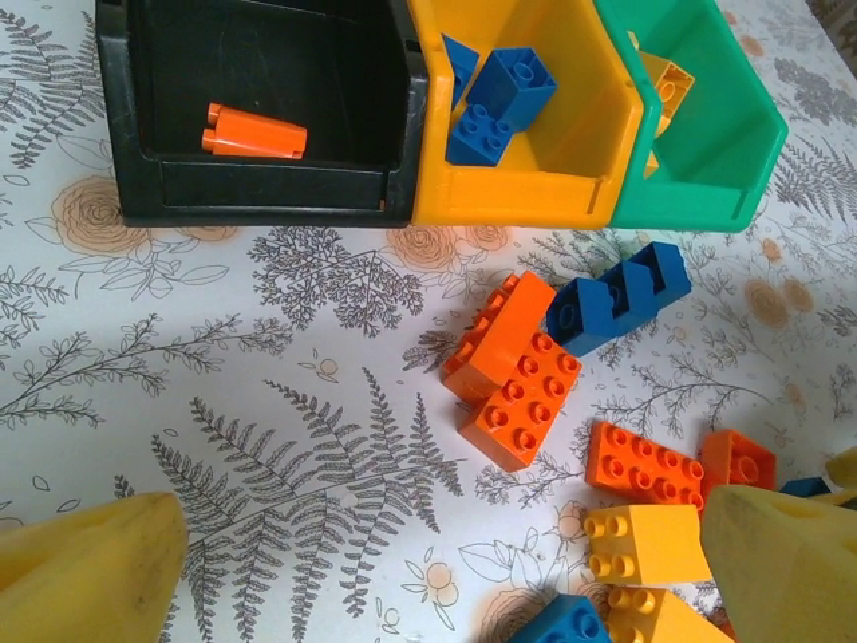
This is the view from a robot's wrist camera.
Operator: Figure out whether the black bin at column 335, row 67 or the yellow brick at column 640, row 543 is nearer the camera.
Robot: the yellow brick
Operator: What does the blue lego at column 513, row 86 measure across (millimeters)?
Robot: 43 mm
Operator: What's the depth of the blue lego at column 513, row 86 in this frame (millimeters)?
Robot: 293 mm
